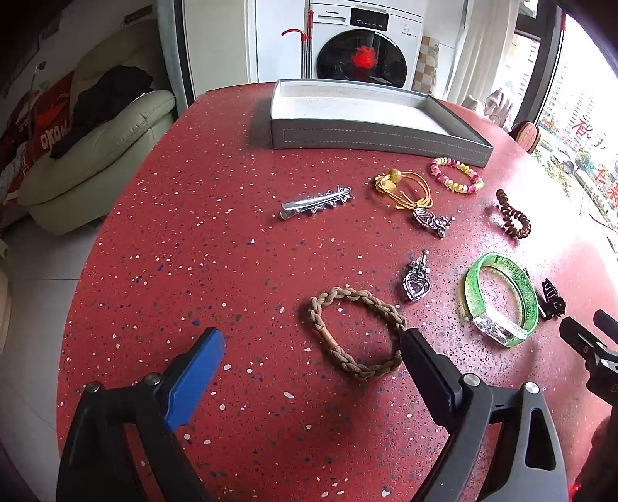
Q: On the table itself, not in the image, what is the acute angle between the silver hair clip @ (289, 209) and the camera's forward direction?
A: 58 deg
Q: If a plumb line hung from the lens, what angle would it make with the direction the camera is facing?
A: 37 deg
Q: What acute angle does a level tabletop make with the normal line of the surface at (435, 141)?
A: 2 deg
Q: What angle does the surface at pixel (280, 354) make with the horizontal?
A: 0 deg
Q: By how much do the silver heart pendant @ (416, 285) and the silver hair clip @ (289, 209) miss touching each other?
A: 71 millimetres
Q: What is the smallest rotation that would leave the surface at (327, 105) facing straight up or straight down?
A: 0 deg
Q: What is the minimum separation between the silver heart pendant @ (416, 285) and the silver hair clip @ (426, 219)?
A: 35 millimetres
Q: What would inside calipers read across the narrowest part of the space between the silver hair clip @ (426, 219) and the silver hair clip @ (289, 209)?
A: 50 millimetres
